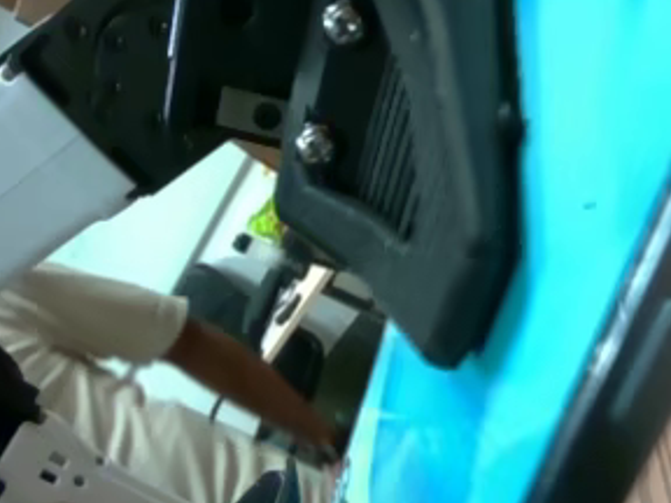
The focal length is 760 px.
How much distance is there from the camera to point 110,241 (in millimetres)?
2701

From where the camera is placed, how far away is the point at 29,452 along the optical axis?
1.223ft

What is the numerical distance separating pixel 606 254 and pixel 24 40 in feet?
0.696

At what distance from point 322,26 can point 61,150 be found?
15.1 centimetres

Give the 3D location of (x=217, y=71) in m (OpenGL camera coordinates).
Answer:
(-0.022, 0.034, -0.143)

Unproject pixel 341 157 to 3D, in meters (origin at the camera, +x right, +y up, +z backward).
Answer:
(0.001, 0.015, -0.123)

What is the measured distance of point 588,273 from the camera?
0.059m

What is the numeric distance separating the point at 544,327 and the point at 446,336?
0.048 ft

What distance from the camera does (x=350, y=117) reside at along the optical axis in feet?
0.395

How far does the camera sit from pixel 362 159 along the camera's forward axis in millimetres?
119

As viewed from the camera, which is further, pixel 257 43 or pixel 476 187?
pixel 257 43

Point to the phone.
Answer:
[644,161]

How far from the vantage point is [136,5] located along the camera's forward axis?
8.27 inches

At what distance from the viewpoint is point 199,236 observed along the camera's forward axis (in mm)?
2701

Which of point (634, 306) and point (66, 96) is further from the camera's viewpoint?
point (66, 96)

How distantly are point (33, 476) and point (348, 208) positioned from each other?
315mm

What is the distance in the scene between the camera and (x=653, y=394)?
0.055 metres

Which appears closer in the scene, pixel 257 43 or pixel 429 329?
pixel 429 329
